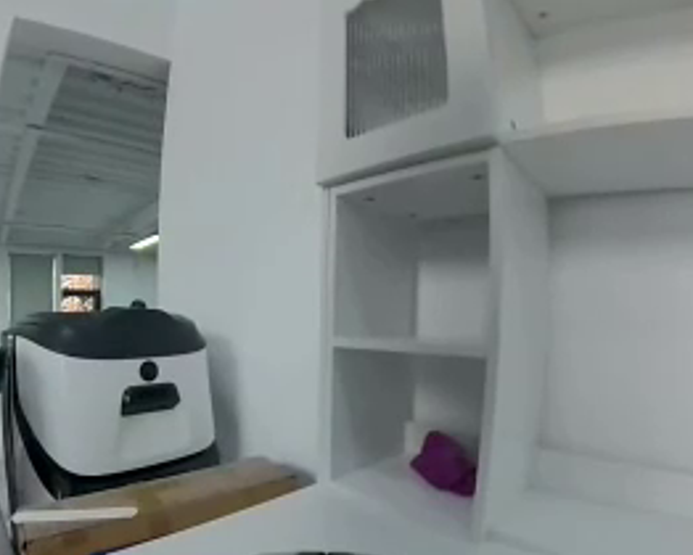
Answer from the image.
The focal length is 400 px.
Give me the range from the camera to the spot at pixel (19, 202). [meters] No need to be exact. ~3.75 m
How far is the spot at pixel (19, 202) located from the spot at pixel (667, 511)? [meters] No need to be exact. ~5.42 m
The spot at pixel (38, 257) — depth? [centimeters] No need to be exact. ~512 cm
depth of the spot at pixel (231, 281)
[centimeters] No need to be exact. ~125 cm
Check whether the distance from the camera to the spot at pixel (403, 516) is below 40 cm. no
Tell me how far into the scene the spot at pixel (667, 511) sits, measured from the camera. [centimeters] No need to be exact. ~44 cm
